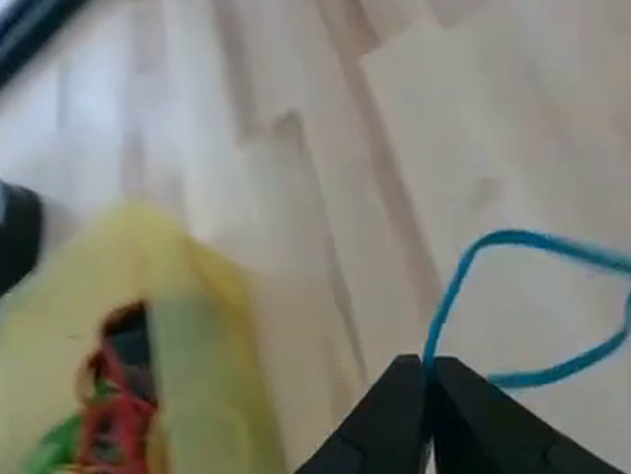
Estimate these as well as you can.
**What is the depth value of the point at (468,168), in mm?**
I'd say 255 millimeters.

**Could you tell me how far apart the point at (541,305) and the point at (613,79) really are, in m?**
It's about 0.092 meters.

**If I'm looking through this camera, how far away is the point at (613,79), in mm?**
228 millimeters from the camera.

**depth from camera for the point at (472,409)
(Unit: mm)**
About 79 millimeters from the camera.

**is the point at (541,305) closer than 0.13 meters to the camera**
No.

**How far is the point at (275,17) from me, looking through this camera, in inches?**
It's about 15.1 inches away.

